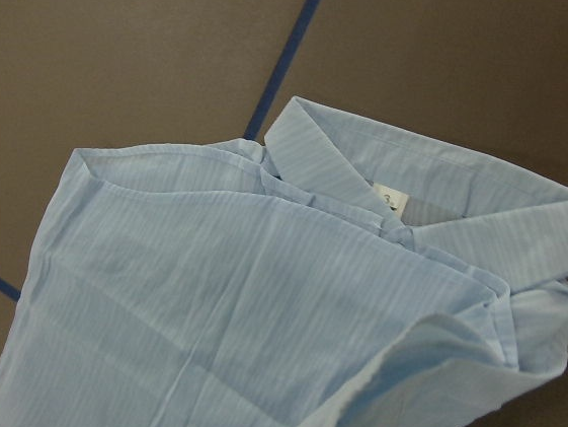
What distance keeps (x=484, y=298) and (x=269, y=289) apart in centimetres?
14.2

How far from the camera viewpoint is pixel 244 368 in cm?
33.9

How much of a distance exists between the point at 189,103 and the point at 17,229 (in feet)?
0.62

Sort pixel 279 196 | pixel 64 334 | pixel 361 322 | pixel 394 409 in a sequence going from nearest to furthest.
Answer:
1. pixel 394 409
2. pixel 361 322
3. pixel 279 196
4. pixel 64 334

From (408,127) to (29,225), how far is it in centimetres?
32.1

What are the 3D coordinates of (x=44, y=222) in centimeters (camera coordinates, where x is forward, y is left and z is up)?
(39.6, 20.4, -0.8)

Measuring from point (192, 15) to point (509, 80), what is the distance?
0.24 metres

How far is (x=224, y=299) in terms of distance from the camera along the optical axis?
0.35m

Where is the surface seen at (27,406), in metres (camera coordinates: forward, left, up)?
(0.389, 0.214, -0.161)

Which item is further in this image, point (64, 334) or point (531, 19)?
point (64, 334)

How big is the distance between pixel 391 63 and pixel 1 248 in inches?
14.09

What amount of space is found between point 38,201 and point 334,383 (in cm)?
28.6

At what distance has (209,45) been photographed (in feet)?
1.19

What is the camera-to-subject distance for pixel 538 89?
30.2 centimetres

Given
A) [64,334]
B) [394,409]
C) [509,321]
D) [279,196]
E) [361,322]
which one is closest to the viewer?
[394,409]

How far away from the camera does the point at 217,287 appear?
0.35 m

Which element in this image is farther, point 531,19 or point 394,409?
point 531,19

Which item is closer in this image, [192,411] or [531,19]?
[531,19]

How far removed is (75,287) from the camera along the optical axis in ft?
1.26

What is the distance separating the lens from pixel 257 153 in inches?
13.44

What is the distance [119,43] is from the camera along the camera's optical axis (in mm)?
385

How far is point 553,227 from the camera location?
11.37 inches

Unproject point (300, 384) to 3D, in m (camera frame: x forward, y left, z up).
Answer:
(0.325, -0.011, -0.118)
